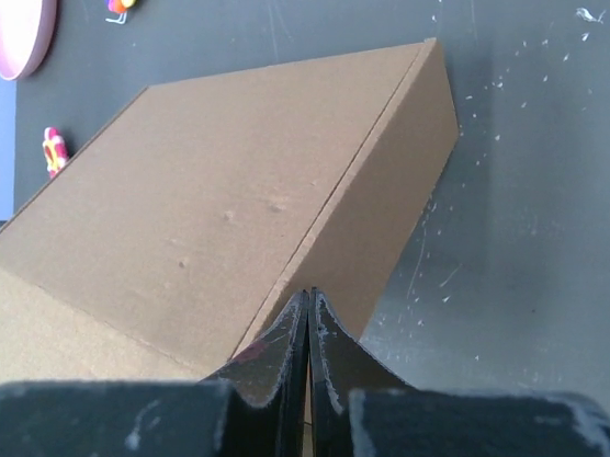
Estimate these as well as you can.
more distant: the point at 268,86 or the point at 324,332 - the point at 268,86
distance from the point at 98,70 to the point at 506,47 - 0.471 metres
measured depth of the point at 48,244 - 0.244 metres
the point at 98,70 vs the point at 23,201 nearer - the point at 98,70
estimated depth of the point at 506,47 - 0.233 metres
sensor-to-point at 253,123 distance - 0.223 metres
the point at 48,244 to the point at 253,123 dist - 0.135 metres
